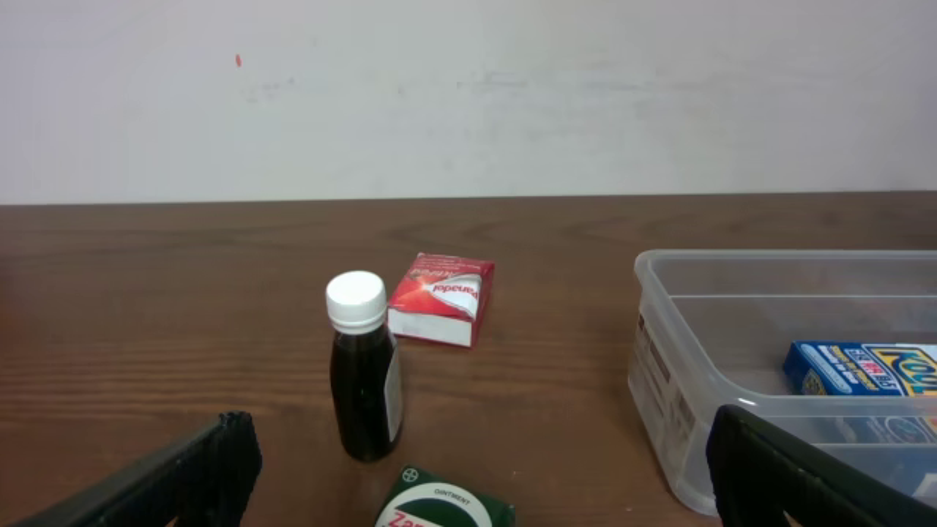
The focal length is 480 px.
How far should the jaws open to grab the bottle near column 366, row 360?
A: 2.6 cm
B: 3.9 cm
B
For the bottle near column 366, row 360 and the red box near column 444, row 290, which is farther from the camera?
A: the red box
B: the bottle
A
